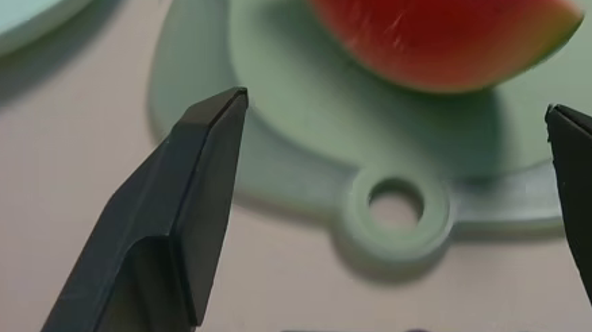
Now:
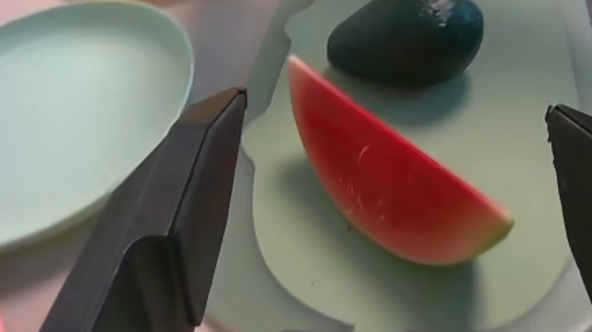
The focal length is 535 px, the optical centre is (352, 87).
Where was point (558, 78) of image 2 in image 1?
out of view
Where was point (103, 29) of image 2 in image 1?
out of view
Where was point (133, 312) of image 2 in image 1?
on the gripper
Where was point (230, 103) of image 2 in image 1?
on the gripper
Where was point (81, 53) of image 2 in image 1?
out of view
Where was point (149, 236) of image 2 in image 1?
on the gripper
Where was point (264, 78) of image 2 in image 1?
out of view
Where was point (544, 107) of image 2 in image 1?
out of view
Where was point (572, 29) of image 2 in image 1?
out of view
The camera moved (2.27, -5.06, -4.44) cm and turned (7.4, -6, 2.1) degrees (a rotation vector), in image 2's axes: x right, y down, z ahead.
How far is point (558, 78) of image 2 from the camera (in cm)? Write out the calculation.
In image 1: out of view, so can't triangulate
Estimated depth ≈ 31.7 cm
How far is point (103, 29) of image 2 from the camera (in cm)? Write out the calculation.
In image 1: out of view, so can't triangulate
Estimated depth ≈ 39.3 cm
